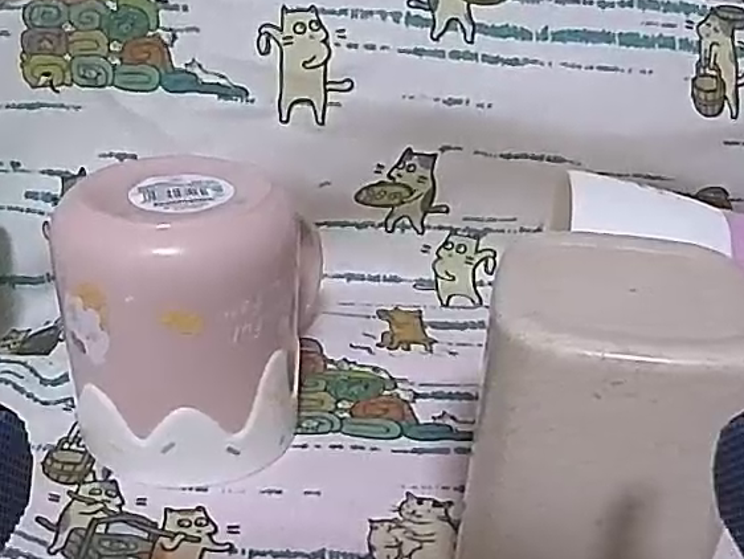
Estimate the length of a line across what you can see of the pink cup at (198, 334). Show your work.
Physical size ≈ 11.1 cm
Edge pixels: (170, 156), (222, 481)
Apparent size = √((222 - 170)² + (481 - 156)²) = 329 px
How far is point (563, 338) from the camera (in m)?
0.157
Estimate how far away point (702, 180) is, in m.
0.375
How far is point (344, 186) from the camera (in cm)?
36.7
